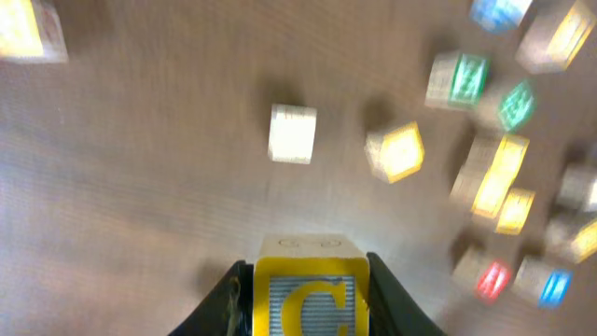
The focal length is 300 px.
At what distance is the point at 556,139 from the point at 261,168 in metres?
0.316

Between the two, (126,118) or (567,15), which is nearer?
(126,118)

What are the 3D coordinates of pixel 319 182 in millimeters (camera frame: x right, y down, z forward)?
(18, 12, 268)

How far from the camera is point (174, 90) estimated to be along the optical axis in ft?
0.743

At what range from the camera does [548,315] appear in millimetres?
373

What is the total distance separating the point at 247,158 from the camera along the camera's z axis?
24.9cm

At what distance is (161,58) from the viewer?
220 millimetres

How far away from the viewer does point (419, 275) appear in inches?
12.34

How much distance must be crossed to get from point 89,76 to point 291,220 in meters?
0.189

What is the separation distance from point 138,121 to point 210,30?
87 mm

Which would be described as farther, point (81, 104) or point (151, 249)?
point (151, 249)

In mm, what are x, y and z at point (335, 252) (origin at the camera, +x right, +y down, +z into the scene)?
(10, 24, 88)

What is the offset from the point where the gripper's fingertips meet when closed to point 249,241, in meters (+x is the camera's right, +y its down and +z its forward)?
(-0.042, 0.029, 0.168)

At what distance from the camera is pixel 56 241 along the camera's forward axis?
0.228 meters

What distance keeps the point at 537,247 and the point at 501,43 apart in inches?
9.23

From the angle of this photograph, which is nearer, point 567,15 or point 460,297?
point 567,15

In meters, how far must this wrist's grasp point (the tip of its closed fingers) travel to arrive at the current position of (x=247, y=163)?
0.164

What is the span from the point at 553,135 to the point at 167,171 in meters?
0.385

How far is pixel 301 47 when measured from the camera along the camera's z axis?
0.795ft

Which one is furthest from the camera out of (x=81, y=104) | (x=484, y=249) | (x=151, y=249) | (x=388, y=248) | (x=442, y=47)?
(x=484, y=249)

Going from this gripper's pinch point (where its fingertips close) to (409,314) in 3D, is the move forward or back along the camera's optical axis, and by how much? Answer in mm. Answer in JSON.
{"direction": "back", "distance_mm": 33}

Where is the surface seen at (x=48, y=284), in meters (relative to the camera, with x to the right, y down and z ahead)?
(-0.195, 0.090, 0.233)

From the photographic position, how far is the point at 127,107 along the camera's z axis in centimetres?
22.1

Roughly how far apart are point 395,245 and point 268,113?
17.9cm

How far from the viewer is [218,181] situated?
24.7cm

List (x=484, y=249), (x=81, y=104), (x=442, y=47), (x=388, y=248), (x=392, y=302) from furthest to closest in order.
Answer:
(x=484, y=249)
(x=388, y=248)
(x=442, y=47)
(x=81, y=104)
(x=392, y=302)

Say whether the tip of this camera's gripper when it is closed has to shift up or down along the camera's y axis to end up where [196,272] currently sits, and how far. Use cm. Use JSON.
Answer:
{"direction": "down", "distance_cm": 5.5}
